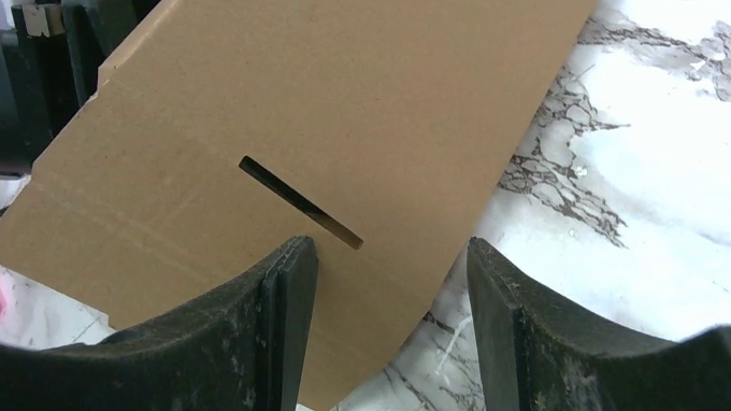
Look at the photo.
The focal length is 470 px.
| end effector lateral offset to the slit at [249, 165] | left 4cm |
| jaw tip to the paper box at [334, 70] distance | 6cm |
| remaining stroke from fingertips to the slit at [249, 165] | 2cm |
